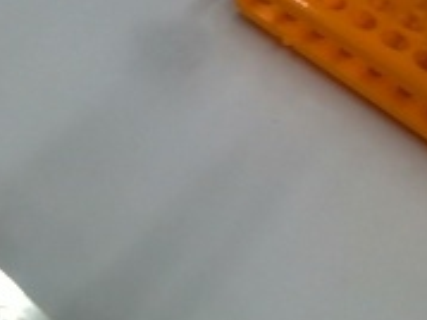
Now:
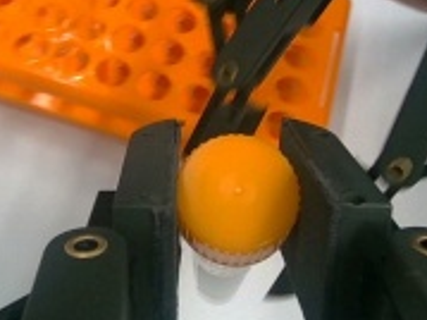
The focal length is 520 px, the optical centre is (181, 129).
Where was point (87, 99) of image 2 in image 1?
[398, 72]
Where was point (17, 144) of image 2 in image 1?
[306, 98]
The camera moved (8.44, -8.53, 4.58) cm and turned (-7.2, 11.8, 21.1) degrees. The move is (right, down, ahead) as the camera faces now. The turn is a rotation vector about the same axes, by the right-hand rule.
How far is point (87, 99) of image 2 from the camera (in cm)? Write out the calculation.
Same point in image 1: (398, 72)
Lens distortion: small
With the camera's turn undone = (398, 72) rotated by (7.2, -11.8, -21.1) degrees = (242, -43)
Shift in x = 242 - 87 = 155 px
Pixels from centre = 242 - 181 = 61 px
Depth = (focal length × move right - pixels from centre × move ahead) / shift = (520 × 8.44 - 61 × 4.58) / 155 = (4388.8 - 279.38) / 155 = 4109.42 / 155 = 26.5 cm
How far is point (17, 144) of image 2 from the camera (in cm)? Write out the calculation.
Same point in image 1: (306, 98)
Lens distortion: small
With the camera's turn undone = (306, 98) rotated by (7.2, -11.8, -21.1) degrees = (169, 11)
Shift in x = 169 - 17 = 152 px
Pixels from centre = 169 - 181 = -12 px
Depth = (focal length × move right - pixels from centre × move ahead) / shift = (520 × 8.44 - (-12) × 4.58) / 152 = (4388.8 - (-54.96)) / 152 = 4443.76 / 152 = 29.2 cm
